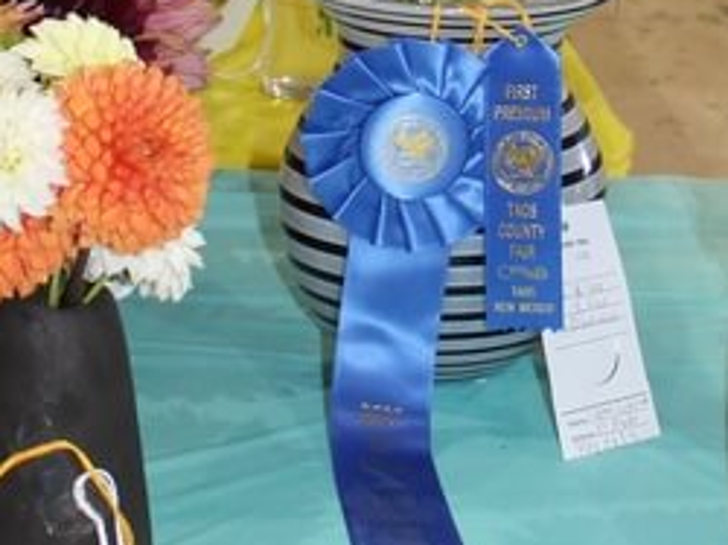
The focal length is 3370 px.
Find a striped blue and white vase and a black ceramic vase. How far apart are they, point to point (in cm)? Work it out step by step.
Striped blue and white vase: at (403, 16), depth ≈ 171.5 cm
Black ceramic vase: at (36, 496), depth ≈ 145.2 cm
Gap across the image ≈ 24.6 cm
Depth gap = 171.5 - 145.2 = 26.3 cm
Straight-line distance = √(gap across the image² + depth gap²) = √(24.6² + 26.3²) = 36.0 cm
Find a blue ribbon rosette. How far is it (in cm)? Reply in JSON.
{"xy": [391, 301], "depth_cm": 167.2}
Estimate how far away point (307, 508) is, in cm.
163.3
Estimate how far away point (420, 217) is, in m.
1.667
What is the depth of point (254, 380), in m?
1.776
